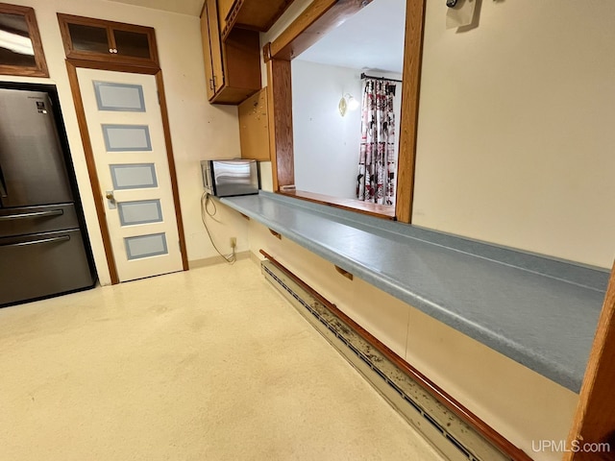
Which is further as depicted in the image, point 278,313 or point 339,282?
point 278,313

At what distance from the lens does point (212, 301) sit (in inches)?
91.4

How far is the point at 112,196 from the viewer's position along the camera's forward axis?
2.55 meters

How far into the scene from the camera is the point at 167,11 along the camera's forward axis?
242 centimetres

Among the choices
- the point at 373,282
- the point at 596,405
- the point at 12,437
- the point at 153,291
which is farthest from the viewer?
the point at 153,291

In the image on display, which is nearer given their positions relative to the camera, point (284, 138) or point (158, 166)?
point (284, 138)

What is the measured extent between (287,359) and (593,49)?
173 centimetres

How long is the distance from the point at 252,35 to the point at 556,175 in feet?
7.70

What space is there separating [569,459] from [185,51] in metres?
3.34

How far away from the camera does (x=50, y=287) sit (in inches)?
96.0

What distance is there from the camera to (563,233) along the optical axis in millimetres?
713

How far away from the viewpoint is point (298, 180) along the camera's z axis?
11.6 feet

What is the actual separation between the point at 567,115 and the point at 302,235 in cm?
92

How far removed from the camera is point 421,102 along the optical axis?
101cm

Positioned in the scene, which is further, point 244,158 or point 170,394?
point 244,158

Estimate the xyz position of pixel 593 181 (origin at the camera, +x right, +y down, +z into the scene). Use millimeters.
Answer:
(691, -117, 648)

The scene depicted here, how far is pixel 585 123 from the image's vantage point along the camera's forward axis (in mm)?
646

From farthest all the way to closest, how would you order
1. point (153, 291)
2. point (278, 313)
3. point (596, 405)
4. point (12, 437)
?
1. point (153, 291)
2. point (278, 313)
3. point (12, 437)
4. point (596, 405)

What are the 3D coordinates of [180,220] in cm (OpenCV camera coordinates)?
(-136, -11, 287)

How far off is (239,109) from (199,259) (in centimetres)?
173

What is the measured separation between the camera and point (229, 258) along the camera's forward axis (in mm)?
3225

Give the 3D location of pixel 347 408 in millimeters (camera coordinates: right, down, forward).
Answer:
(191, 852, 1281)

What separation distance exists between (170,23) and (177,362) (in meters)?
2.86
